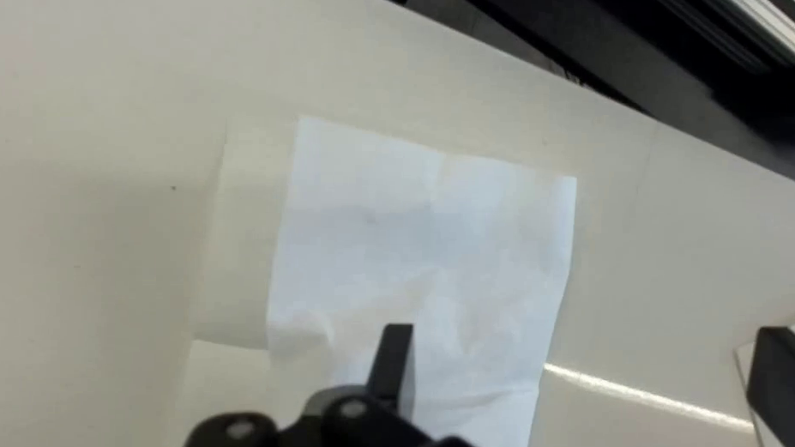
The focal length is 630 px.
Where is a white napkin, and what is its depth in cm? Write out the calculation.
Pixel: (425, 232)
Edge pixels: (273, 263), (552, 327)
Size in pixels = sqrt((552 - 273)^2 + (327 - 263)^2) = 286 px
True size ≈ 10.3 cm
Distance from the camera = focal length * true size / size in pixels = 630 * 10.3 / 286 = 22.7 cm
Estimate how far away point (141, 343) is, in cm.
19.6
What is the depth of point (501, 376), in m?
0.232
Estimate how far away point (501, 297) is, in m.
0.229
